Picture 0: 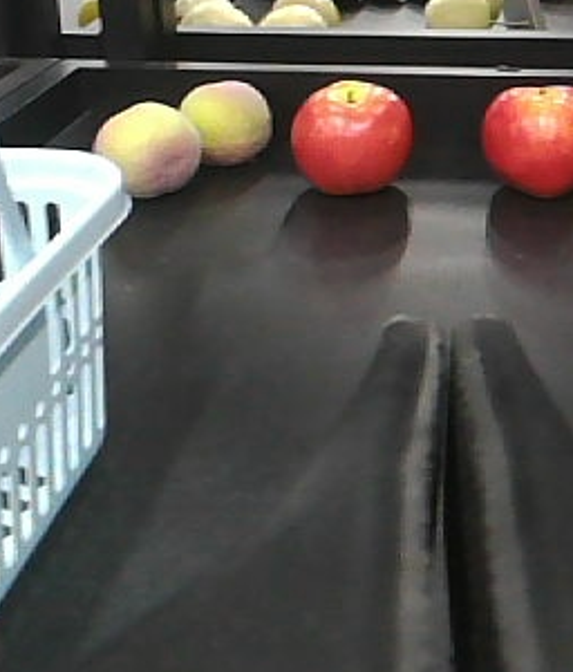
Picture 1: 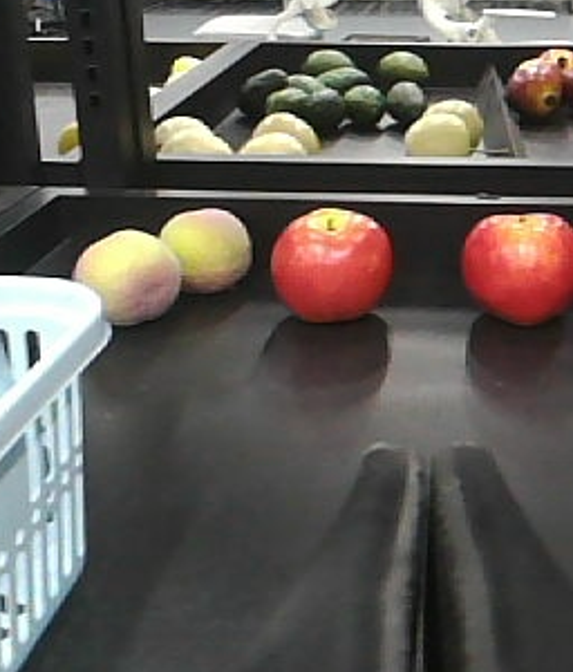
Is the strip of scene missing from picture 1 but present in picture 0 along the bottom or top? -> bottom
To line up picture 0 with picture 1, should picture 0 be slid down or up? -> down
